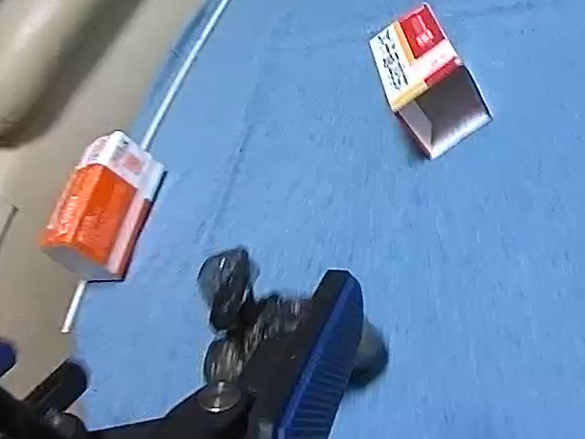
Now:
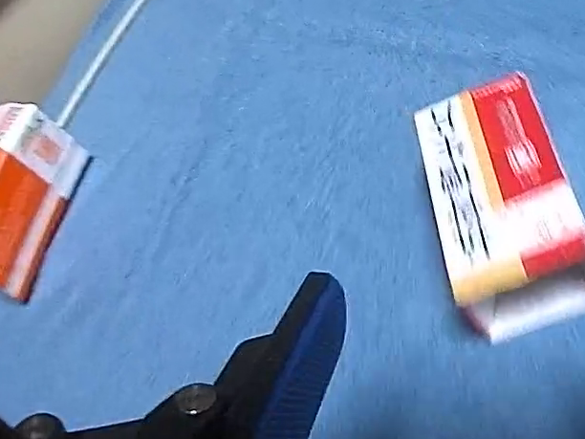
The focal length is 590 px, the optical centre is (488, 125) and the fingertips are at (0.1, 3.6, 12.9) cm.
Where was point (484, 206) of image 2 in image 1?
[405, 64]
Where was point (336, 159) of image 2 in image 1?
[338, 102]
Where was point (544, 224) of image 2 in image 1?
[435, 60]
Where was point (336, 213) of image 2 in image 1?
[339, 130]
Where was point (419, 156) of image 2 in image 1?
[376, 66]
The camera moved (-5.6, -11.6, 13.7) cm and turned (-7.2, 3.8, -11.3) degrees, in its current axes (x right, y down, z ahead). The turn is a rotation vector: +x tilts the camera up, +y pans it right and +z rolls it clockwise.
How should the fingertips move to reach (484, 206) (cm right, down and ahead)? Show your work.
In image 1: (405, 64)
Lens distortion: small
Corrected for the turn = (405, 64) rotated by (7.2, -3.8, 11.3) degrees = (384, -33)
Shift in y = -33 - 206 = -239 px
Pixels from centre = -33 - 125 = -158 px
Depth = (focal length · move down - pixels from centre · move ahead) / shift = (590 · (-11.6) - (-158) · 13.7) / (-239) = (-6844 - (-2164.6)) / (-239) = -4679.4 / (-239) = 19.6 cm
Right of the camera = (x - centre x) · depth / focal length = (484 - 488) · 19.6 / 590 = -0.1 cm
Down from the camera = (y - centre y) · depth / focal length = (206 - 125) · 19.6 / 590 = 2.7 cm
From the fingertips = (right, down, depth) - fingertips = (-0.1, 2.7, 19.6) - (0.1, 3.6, 12.9) = (-0.2, -0.9, 6.7) cm
Between the fingers? no
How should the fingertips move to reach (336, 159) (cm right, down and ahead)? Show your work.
In image 1: (338, 102)
Lens distortion: small
Corrected for the turn = (338, 102) rotated by (7.2, -3.8, 11.3) degrees = (308, -8)
Shift in y = -8 - 159 = -167 px
Pixels from centre = -8 - 125 = -133 px
Depth = (focal length · move down - pixels from centre · move ahead) / shift = (590 · (-11.6) - (-133) · 13.7) / (-167) = (-6844 - (-1822.1)) / (-167) = -5021.9 / (-167) = 30.1 cm
Right of the camera = (x - centre x) · depth / focal length = (336 - 488) · 30.1 / 590 = -7.8 cm
Down from the camera = (y - centre y) · depth / focal length = (159 - 125) · 30.1 / 590 = 1.7 cm
From the fingertips = (right, down, depth) - fingertips = (-7.8, 1.7, 30.1) - (0.1, 3.6, 12.9) = (-7.9, -1.9, 17.2) cm
Between the fingers? no
